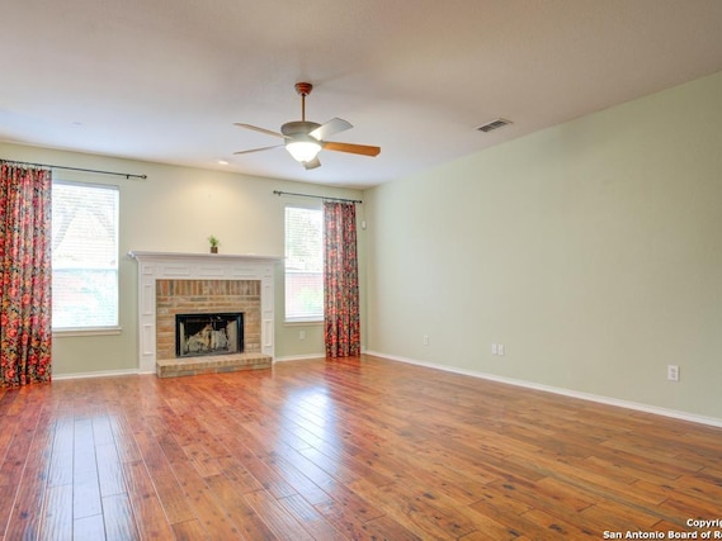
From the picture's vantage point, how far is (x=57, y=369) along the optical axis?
17.9 feet

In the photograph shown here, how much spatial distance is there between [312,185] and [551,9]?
498cm

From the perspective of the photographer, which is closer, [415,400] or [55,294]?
[415,400]

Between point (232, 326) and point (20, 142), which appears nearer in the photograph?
point (20, 142)

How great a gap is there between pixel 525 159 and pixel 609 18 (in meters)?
2.29

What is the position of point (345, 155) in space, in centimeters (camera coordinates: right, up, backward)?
(-19, 147, -566)

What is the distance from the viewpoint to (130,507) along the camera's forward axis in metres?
2.24

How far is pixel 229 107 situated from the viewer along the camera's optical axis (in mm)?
4240

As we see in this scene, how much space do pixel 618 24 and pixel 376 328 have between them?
5.45 metres

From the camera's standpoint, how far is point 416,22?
2.90 meters

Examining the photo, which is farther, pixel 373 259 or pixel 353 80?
pixel 373 259

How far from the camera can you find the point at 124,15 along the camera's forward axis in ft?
9.21

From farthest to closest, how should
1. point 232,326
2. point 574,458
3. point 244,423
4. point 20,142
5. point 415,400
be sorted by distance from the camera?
1. point 232,326
2. point 20,142
3. point 415,400
4. point 244,423
5. point 574,458

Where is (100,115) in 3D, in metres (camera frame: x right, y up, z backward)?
(-2.60, 1.55, -4.44)

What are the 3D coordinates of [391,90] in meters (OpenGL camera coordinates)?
(0.27, 1.58, -3.90)

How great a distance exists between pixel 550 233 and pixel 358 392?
270 centimetres

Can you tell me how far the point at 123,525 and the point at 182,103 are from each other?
3489 mm

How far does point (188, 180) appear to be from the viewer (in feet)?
20.8

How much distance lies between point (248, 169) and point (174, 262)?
1.68m

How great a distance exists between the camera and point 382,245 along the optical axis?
7.40 m

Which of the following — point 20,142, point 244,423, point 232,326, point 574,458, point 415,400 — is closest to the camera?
point 574,458

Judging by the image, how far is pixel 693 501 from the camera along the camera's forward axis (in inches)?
90.2

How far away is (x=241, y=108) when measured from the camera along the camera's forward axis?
4.27 m
